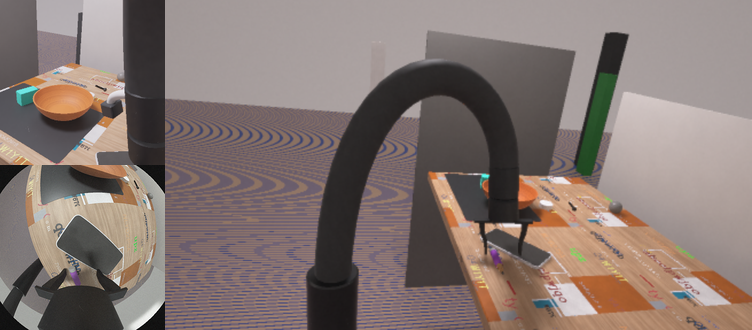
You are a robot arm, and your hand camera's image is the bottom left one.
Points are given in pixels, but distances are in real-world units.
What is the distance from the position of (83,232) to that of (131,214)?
6.43 inches

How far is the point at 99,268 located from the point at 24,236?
3.748 feet

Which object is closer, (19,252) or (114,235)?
(114,235)

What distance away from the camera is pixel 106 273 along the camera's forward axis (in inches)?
5.83

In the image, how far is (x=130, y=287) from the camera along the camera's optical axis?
241mm

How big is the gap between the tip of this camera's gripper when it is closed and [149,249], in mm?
374

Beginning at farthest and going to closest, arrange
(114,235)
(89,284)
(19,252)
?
1. (19,252)
2. (89,284)
3. (114,235)

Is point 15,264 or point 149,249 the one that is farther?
point 15,264

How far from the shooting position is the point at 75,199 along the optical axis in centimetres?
9.8

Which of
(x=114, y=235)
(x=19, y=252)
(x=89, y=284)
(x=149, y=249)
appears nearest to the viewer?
(x=114, y=235)

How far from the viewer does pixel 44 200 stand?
87 millimetres

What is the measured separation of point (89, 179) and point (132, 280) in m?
0.448

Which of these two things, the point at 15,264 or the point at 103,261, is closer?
the point at 103,261

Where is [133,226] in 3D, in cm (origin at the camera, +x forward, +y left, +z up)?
(13.3, -15.3, 6.3)

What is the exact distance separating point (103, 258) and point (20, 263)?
146.7 cm

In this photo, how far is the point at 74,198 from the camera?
0.098m

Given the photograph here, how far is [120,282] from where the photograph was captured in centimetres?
19.3

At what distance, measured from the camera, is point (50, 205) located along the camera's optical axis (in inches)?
3.70

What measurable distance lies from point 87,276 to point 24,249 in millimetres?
1151

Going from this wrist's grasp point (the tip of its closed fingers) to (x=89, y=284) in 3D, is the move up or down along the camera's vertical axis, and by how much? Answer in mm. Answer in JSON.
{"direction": "down", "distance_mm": 57}

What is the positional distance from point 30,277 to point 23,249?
2.896 ft

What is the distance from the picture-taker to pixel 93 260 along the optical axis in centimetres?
13.0

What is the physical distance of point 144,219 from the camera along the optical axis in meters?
0.134

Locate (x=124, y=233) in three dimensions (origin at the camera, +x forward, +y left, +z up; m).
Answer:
(0.134, -0.113, 0.038)

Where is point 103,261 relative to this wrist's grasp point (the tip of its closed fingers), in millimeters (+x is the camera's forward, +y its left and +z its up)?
(4, -51, 25)

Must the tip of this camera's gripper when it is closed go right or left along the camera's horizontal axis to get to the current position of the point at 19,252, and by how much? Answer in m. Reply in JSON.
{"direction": "left", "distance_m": 1.182}
